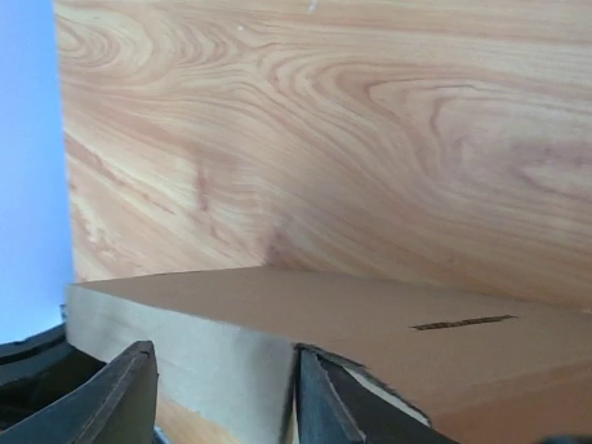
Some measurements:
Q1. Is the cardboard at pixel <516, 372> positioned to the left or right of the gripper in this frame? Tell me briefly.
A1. Compared with the jaws, the cardboard at pixel <516, 372> is off to the right.

